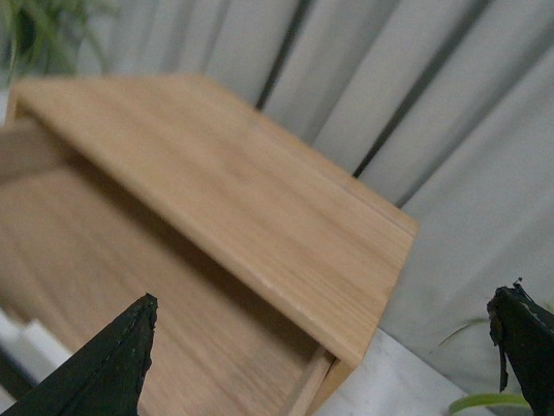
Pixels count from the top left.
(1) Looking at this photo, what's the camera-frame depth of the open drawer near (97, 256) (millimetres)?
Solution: About 343 millimetres from the camera.
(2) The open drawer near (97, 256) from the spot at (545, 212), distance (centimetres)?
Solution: Straight line: 47.6 centimetres.
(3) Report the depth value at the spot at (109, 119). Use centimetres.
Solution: Somewhere near 36.0 centimetres.
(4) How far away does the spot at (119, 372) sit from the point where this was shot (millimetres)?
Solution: Looks like 81 millimetres.
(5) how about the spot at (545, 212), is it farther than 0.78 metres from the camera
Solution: No
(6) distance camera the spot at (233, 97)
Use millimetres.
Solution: I'd say 558 millimetres.
